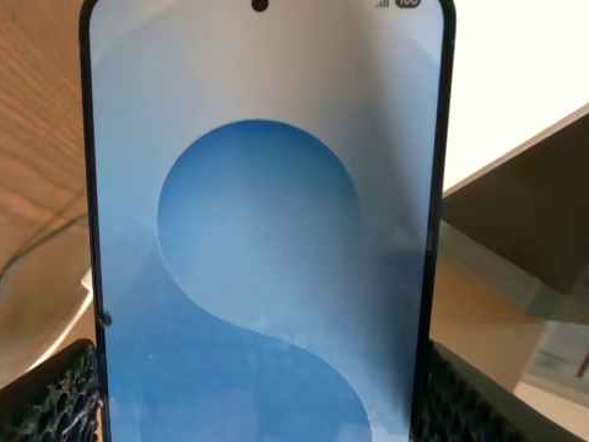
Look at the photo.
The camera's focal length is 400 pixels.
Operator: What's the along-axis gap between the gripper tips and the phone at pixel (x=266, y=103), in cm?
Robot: 1.4 centimeters.
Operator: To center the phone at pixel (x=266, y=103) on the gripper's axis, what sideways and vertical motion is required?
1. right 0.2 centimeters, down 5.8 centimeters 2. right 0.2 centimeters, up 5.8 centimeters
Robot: 2. right 0.2 centimeters, up 5.8 centimeters
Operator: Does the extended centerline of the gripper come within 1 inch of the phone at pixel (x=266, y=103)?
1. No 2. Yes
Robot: 1. No
